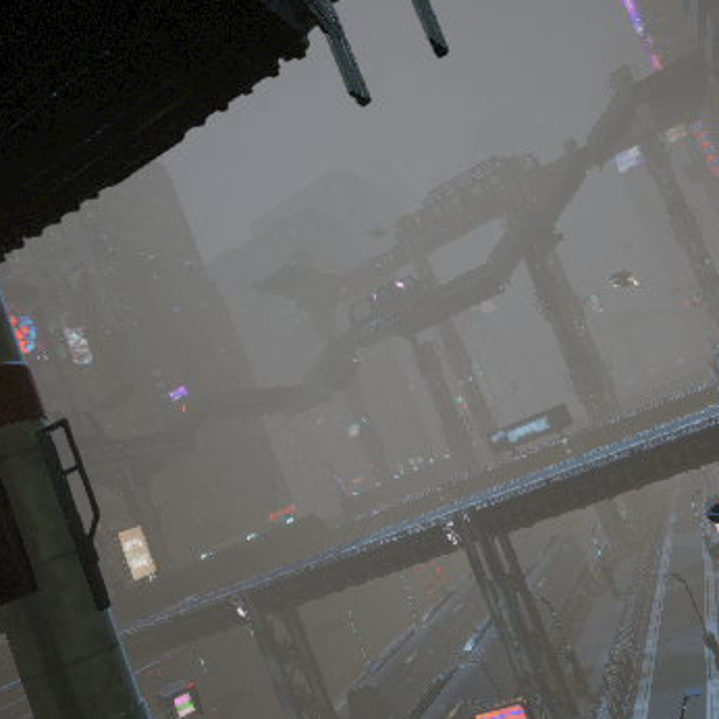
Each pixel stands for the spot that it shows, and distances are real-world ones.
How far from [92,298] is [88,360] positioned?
20.7 ft

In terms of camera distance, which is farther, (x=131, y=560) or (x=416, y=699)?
(x=131, y=560)

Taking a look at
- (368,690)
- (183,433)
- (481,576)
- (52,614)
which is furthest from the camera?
(183,433)

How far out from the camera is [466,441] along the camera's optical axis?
238 ft

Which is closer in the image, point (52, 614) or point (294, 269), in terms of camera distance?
point (52, 614)

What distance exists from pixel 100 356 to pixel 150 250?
15.9 m

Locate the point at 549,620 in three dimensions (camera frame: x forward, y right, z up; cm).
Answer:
(4205, 1274, -1750)

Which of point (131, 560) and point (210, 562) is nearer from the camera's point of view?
point (210, 562)

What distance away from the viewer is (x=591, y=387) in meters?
65.6

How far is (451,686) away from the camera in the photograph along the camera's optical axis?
104 feet

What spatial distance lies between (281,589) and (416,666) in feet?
33.7

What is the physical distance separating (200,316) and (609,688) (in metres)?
63.0

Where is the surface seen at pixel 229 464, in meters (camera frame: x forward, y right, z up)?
(75.16, -13.52, -11.68)

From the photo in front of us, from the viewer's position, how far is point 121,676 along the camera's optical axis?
491 inches

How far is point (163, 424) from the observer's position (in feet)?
210

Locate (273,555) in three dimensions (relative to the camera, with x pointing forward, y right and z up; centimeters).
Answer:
(6009, -723, -1757)

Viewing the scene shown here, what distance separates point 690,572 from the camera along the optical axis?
146ft

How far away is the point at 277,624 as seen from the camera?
56618 millimetres

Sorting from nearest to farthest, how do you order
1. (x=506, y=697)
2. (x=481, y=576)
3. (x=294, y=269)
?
(x=481, y=576)
(x=506, y=697)
(x=294, y=269)

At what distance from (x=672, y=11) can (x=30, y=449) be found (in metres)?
83.7

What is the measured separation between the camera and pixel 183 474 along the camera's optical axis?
227ft

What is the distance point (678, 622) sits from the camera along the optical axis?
3685cm

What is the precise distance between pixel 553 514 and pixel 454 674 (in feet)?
29.6
